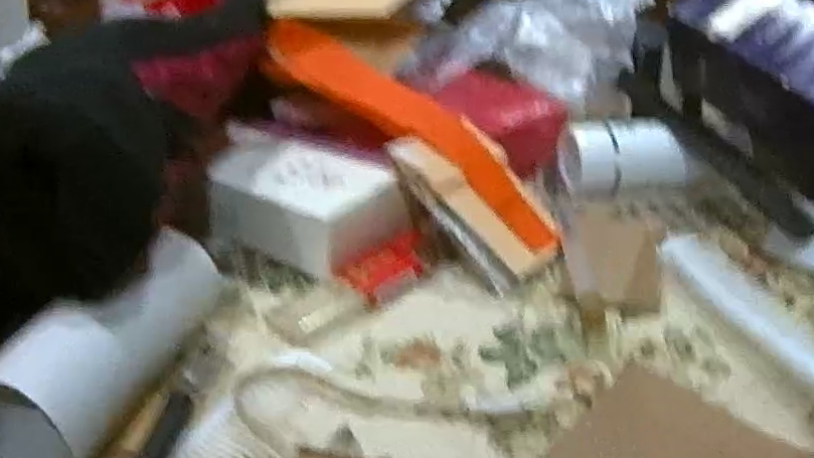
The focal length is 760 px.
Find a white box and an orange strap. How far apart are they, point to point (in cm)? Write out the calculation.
White box: pixel (302, 205), depth ~ 29.8 cm
Orange strap: pixel (413, 115), depth ~ 32.3 cm
Gap in the image plane ~ 6.3 cm
Depth gap = 32.3 - 29.8 = 2.5 cm
Distance = sqrt(gap in the image plane**2 + depth gap**2) = sqrt(6.3**2 + 2.5**2) = 6.8 cm
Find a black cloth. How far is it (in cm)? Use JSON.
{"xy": [62, 185], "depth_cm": 21.4}
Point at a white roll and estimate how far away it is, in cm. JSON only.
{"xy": [102, 347], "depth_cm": 21.8}
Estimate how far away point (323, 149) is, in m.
0.34
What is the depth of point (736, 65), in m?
0.33
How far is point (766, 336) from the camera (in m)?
0.27
